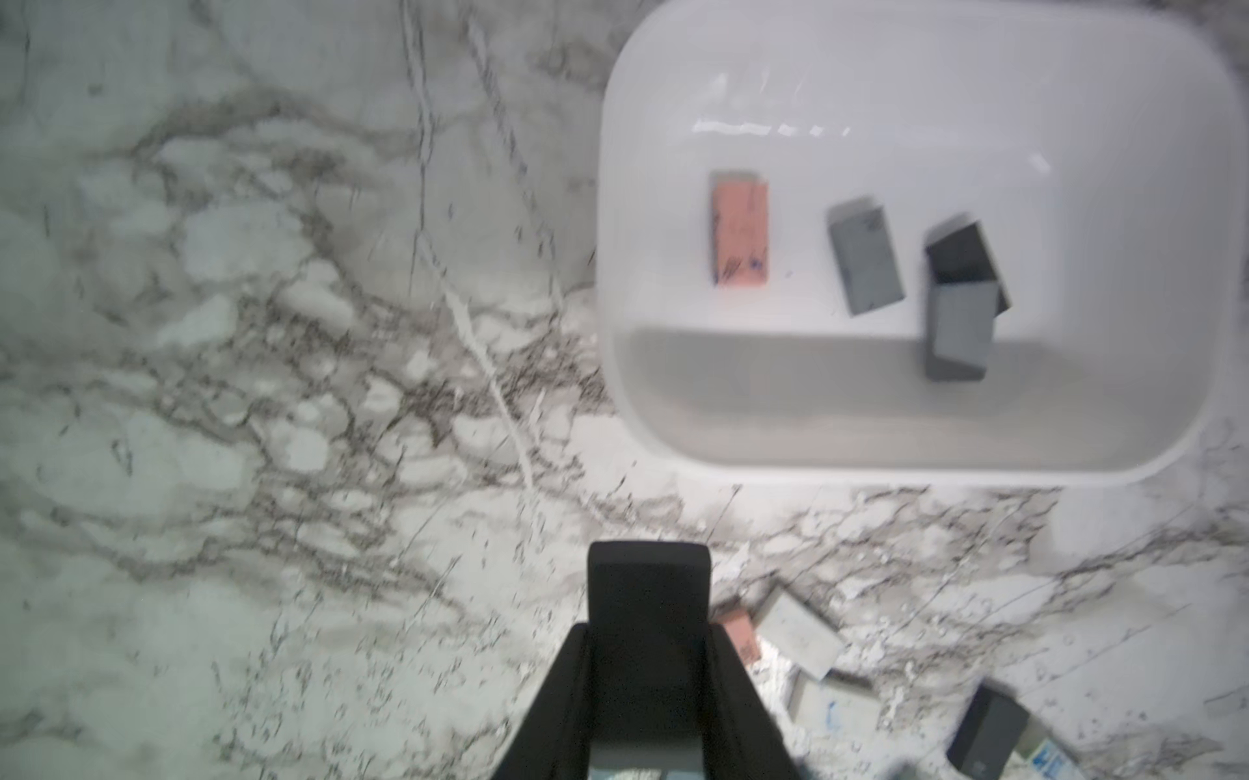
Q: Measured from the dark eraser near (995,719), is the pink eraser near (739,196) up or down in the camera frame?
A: Up
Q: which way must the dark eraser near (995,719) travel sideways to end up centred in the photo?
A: Left
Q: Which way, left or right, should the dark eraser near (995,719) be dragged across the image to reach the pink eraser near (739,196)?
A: Left
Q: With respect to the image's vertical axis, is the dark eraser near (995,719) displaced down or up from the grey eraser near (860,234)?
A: Down
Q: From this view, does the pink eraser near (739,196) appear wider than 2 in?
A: Nope
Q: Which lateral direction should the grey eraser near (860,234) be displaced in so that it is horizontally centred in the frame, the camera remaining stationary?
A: Left
